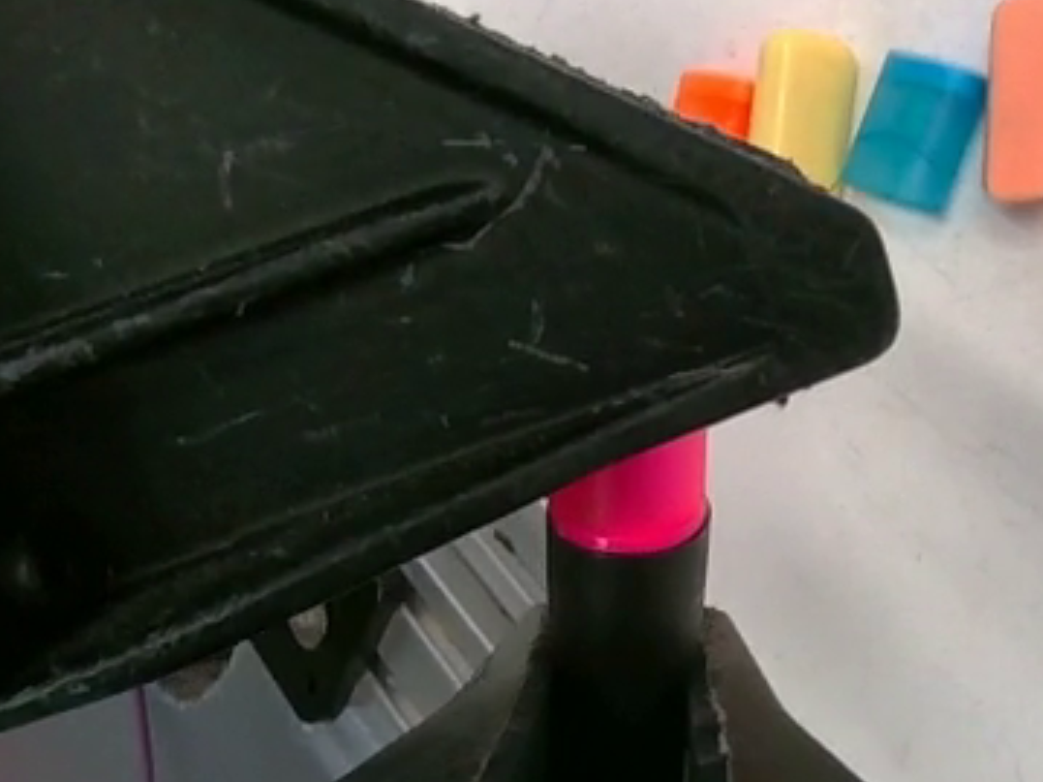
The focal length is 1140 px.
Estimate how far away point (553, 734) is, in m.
0.12
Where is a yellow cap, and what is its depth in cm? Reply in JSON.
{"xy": [806, 71], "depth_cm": 26.0}
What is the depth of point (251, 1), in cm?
8.2
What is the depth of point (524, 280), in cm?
8.9
